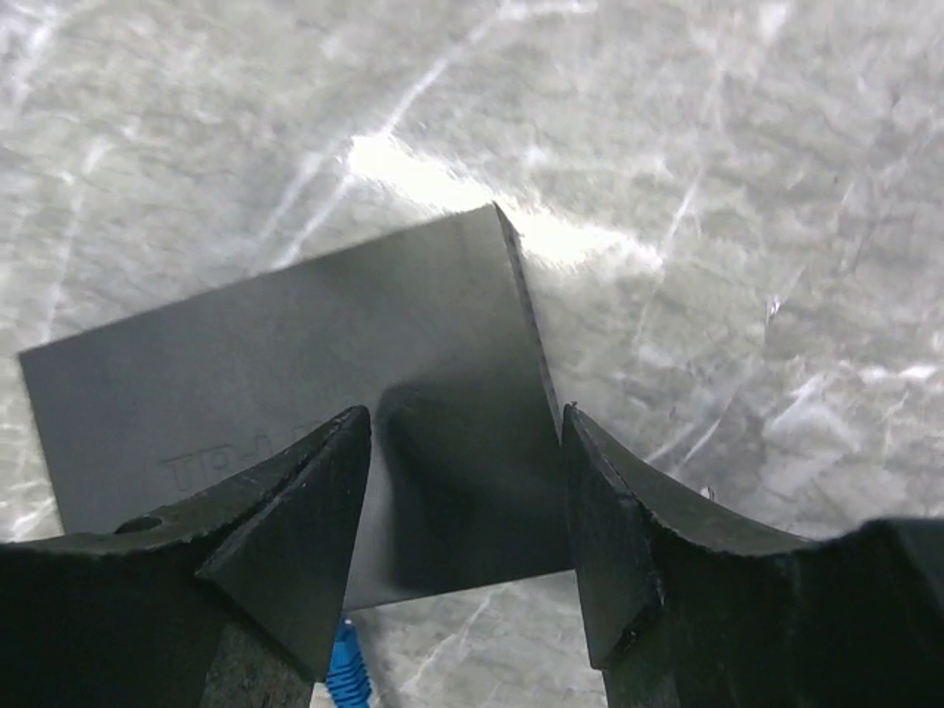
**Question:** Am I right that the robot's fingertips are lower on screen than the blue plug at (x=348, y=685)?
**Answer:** No.

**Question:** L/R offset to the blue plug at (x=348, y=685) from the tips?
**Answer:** Left: 3.5 centimetres.

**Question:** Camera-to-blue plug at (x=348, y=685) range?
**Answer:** 17.5 centimetres.

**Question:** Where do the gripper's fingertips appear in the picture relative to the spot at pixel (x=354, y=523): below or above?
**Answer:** Above.

